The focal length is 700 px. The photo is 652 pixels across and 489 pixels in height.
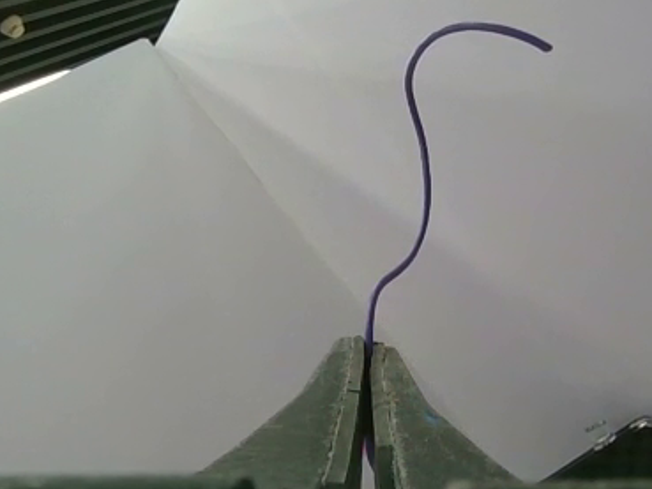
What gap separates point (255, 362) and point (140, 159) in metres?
0.291

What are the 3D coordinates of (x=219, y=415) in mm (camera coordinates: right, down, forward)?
(-122, 200, 809)

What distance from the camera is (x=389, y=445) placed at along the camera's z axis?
0.287 ft

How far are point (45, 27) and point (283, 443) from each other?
143.52 inches

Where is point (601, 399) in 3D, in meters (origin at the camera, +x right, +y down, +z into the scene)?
(0.336, 0.189, 0.814)

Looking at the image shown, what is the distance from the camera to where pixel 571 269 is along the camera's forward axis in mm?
737

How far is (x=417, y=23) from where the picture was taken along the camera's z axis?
68.0cm

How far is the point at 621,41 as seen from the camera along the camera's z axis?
1.903ft

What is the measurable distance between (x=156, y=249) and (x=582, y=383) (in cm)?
54.2

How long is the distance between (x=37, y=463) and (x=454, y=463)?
69.1cm

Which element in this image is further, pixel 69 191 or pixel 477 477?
pixel 69 191

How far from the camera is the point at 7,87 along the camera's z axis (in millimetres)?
3577

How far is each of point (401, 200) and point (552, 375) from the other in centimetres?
28.8

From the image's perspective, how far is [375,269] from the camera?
93.2 centimetres

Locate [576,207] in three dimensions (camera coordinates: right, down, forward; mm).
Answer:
(256, -38, 693)

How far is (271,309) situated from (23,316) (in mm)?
299

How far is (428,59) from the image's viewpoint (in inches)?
27.59

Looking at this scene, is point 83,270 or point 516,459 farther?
point 516,459

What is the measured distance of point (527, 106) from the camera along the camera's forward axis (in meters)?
0.665

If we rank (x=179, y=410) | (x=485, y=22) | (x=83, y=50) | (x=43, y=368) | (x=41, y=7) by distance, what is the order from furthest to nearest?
1. (x=83, y=50)
2. (x=41, y=7)
3. (x=179, y=410)
4. (x=43, y=368)
5. (x=485, y=22)

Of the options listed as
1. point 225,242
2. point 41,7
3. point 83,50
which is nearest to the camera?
point 225,242

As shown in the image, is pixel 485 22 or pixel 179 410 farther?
pixel 179 410

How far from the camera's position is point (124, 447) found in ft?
2.402
